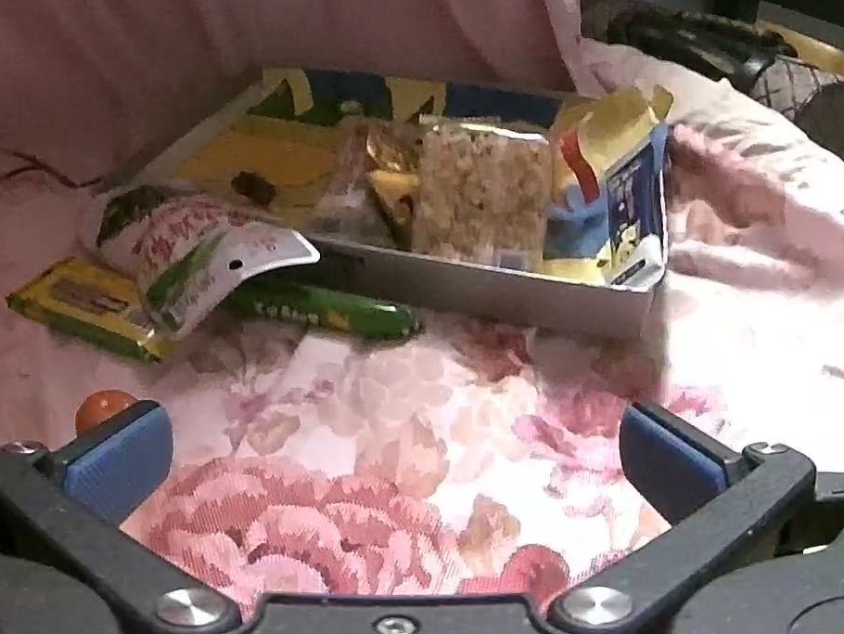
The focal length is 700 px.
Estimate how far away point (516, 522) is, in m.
0.26
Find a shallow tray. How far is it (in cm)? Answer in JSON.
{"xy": [507, 292], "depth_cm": 35.5}
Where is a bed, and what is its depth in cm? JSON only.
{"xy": [804, 305], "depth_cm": 37.5}
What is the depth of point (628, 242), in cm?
38.0
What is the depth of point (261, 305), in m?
0.36
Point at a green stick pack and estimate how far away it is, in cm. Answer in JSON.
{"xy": [323, 309], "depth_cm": 35.5}
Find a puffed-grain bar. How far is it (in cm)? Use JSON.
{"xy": [482, 193], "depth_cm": 38.5}
